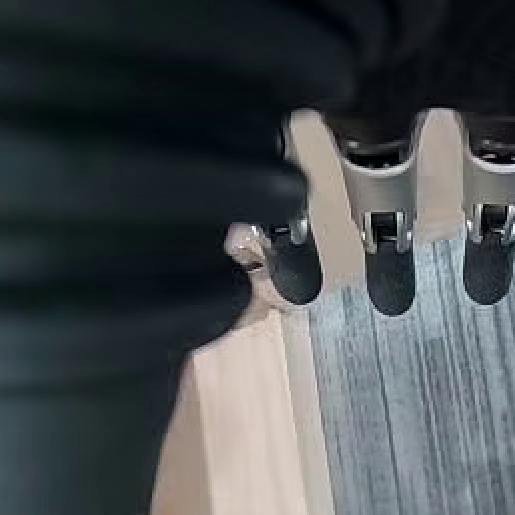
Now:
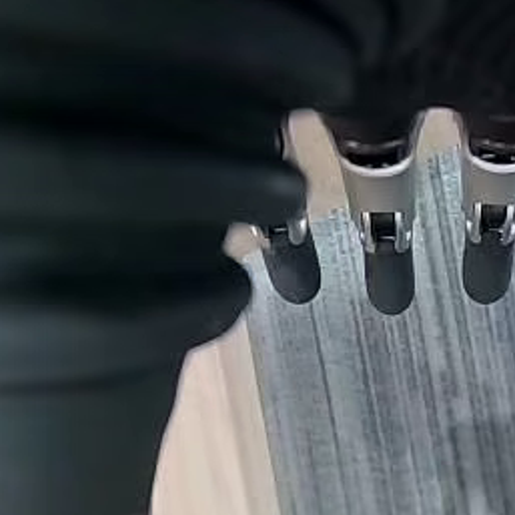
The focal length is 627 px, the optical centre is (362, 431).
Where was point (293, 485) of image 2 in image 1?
out of view
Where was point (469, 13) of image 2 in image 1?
on the gripper
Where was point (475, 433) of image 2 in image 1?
out of view
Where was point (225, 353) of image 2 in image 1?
[290, 388]
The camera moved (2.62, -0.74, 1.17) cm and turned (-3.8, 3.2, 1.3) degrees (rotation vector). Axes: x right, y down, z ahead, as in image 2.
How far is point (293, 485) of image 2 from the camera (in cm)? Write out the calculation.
Match in image 1: out of view, so can't triangulate
Estimated depth ≈ 68.9 cm
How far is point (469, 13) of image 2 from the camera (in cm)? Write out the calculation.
Match in image 1: it moves with the camera, so can't triangulate
Estimated depth ≈ 6.7 cm
